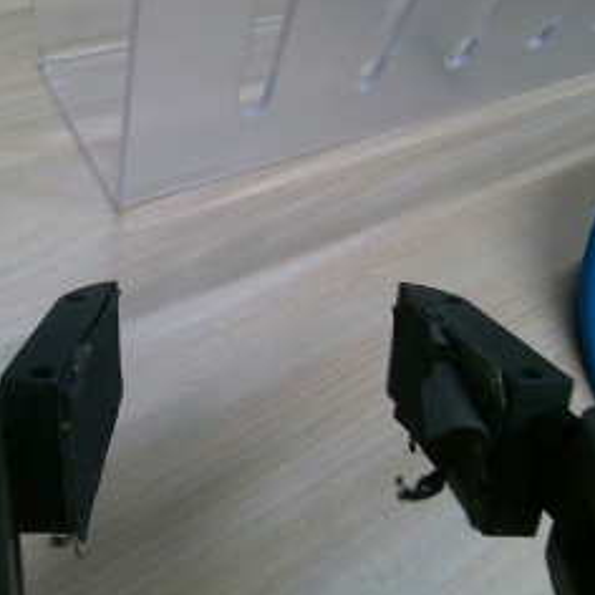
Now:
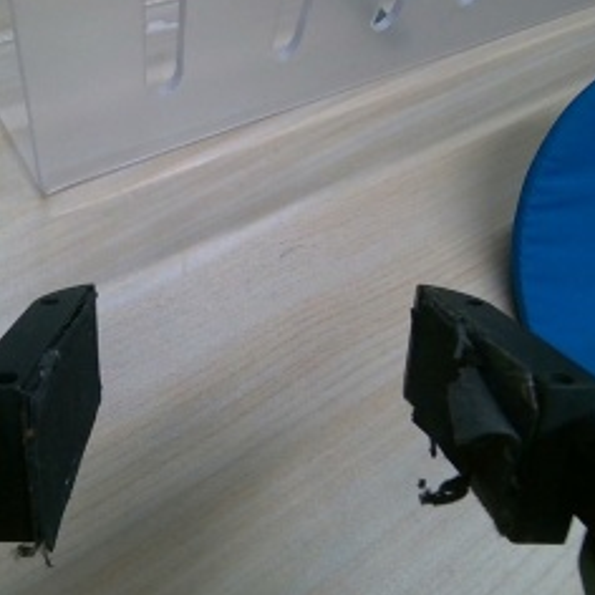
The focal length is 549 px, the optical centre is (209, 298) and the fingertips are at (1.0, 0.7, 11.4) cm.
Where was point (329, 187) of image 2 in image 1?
[395, 218]
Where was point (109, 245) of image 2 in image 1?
[183, 263]
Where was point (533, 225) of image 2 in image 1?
out of view
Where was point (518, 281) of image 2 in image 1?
[585, 322]
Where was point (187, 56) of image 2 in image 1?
[279, 79]
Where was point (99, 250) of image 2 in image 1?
[173, 267]
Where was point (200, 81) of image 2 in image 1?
[284, 106]
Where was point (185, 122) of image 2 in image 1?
[262, 144]
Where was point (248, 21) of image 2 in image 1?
[339, 49]
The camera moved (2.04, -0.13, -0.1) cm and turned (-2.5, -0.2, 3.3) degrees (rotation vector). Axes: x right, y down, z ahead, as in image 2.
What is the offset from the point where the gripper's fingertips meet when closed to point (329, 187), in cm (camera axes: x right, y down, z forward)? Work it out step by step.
In image 1: (395, 218)
Lens distortion: small
With the camera's turn undone = (395, 218) rotated by (2.5, 0.2, -3.3) degrees = (393, 183)
Shift in x = 393 - 329 = 64 px
Pixels from centre = 393 - 209 = 184 px
Depth = (focal length * move right - pixels from centre * move ahead) / shift = (549 * 2.04 - 184 * (-0.1)) / 64 = (1119.96 - (-18.4)) / 64 = 1138.36 / 64 = 17.8 cm
Right of the camera = (x - centre x) * depth / focal length = (329 - 209) * 17.8 / 549 = 3.9 cm
Down from the camera = (y - centre y) * depth / focal length = (187 - 298) * 17.8 / 549 = -3.6 cm
Offset = (right, down, depth) - fingertips = (3.9, -3.6, 17.8) - (1.0, 0.7, 11.4) = (2.9, -4.3, 6.4) cm
Between the fingers? no
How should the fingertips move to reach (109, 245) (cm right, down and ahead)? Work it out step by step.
In image 1: (183, 263)
Lens distortion: small
With the camera's turn undone = (183, 263) rotated by (2.5, 0.2, -3.3) degrees = (182, 240)
Shift in x = 182 - 109 = 73 px
Pixels from centre = 182 - 209 = -27 px
Depth = (focal length * move right - pixels from centre * move ahead) / shift = (549 * 2.04 - (-27) * (-0.1)) / 73 = (1119.96 - 2.7) / 73 = 1117.26 / 73 = 15.3 cm
Right of the camera = (x - centre x) * depth / focal length = (109 - 209) * 15.3 / 549 = -2.8 cm
Down from the camera = (y - centre y) * depth / focal length = (245 - 298) * 15.3 / 549 = -1.5 cm
Offset = (right, down, depth) - fingertips = (-2.8, -1.5, 15.3) - (1.0, 0.7, 11.4) = (-3.8, -2.2, 3.9) cm
Between the fingers? no
